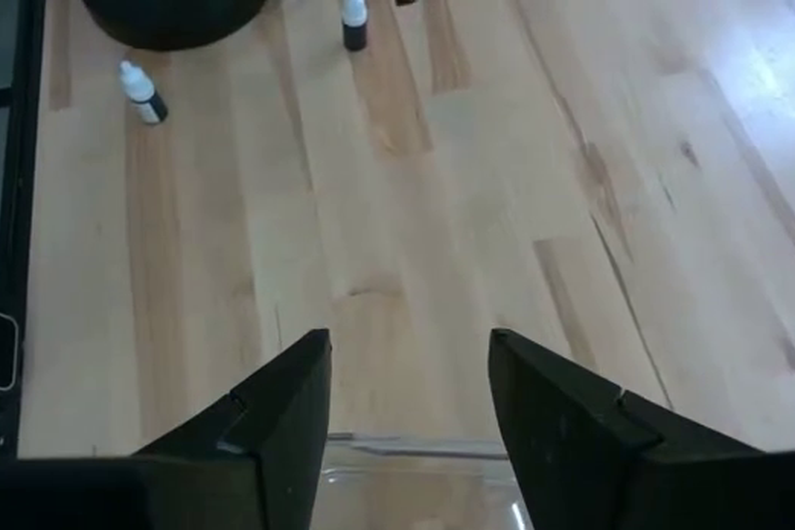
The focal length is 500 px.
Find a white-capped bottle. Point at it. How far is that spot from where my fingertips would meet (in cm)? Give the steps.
Where the fingertips would meet: at (421, 355), depth: about 10.9 cm
White-capped bottle: at (137, 84), depth: about 32.0 cm
Ahead = object depth - fingertip depth = 32.0 - 10.9 = 21.1 cm
Right of the fingertips: about -16.4 cm
Down from the fingertips: about -14.0 cm
Distance = sqrt(ahead^2 + right^2 + down^2) = sqrt(21.1^2 + (-16.4)^2 + (-14.0)^2) = 30.2 cm
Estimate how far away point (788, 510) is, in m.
0.042
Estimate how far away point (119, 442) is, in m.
0.271
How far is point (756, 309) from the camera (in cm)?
29.7
